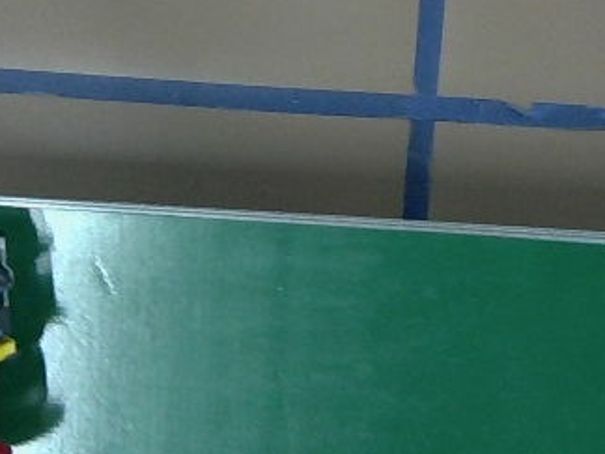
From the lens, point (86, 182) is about 0.36m away.
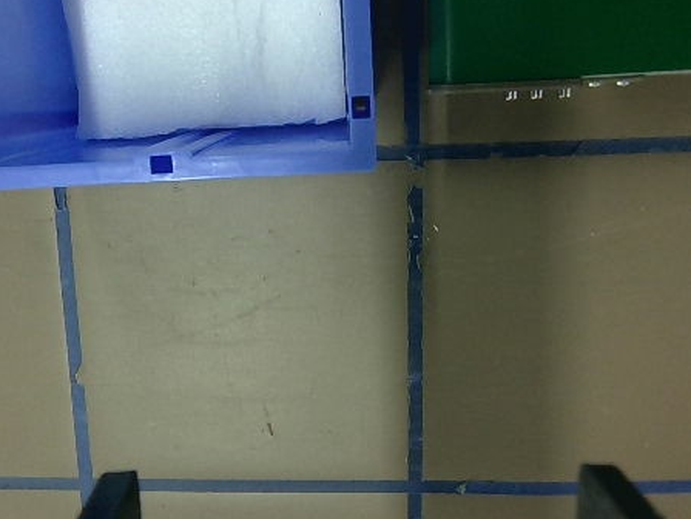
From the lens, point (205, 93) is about 0.43m away.
